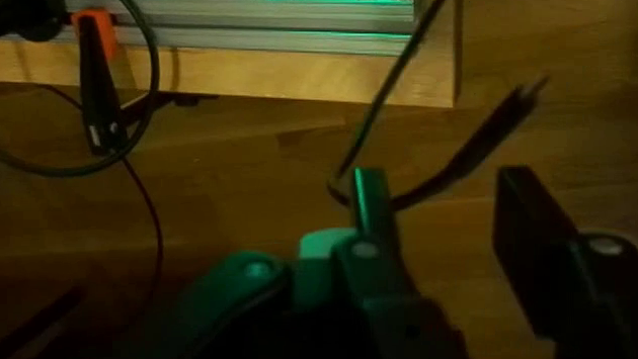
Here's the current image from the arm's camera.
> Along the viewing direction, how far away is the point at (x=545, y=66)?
I'd say 124.3 centimetres.
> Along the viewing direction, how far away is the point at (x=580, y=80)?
I'd say 123.5 centimetres.
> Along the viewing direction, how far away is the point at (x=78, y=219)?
I'd say 174.3 centimetres.
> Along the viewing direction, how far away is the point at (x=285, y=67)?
I'd say 52.8 centimetres.
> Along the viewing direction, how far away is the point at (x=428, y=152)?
I'd say 139.1 centimetres.
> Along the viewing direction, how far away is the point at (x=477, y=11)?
I'd say 123.6 centimetres.
